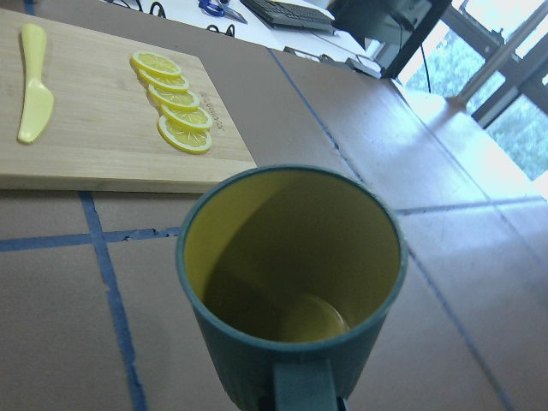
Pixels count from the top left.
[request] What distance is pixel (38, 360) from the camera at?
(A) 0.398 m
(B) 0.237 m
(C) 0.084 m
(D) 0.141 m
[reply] B
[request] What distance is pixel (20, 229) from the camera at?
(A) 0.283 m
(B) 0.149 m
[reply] A
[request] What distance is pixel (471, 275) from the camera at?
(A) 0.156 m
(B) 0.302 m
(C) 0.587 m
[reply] C
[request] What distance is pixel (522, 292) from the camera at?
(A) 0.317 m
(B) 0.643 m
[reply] B
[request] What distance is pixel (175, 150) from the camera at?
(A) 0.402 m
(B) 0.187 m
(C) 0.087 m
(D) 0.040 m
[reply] A
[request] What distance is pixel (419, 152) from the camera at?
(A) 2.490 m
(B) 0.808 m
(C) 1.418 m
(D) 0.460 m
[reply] B
